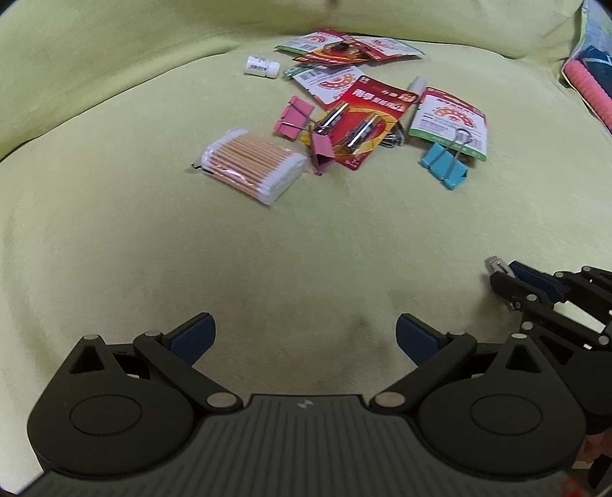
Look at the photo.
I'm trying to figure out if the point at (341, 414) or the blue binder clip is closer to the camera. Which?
the point at (341, 414)
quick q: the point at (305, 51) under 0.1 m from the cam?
no
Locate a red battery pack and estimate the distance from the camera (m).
(363, 122), 0.23 m
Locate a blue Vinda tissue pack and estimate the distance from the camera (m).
There isn't a blue Vinda tissue pack in this view.
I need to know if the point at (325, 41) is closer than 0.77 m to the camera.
yes
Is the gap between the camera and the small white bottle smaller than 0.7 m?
yes
